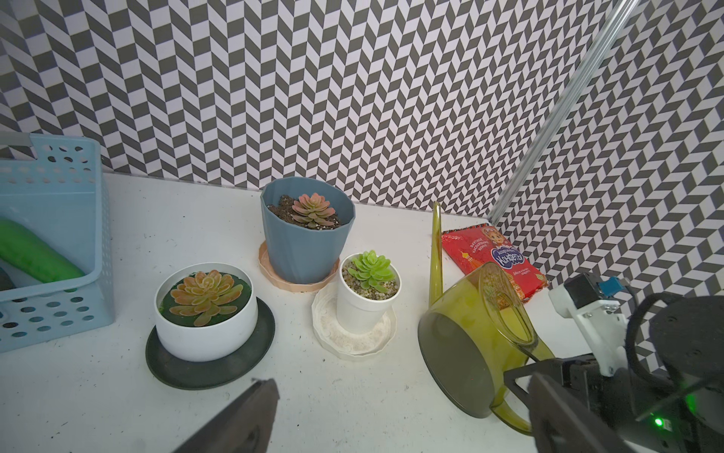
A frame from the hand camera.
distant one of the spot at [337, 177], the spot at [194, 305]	The spot at [337, 177]
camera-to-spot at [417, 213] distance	78.0 cm
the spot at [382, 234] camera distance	63.6 cm
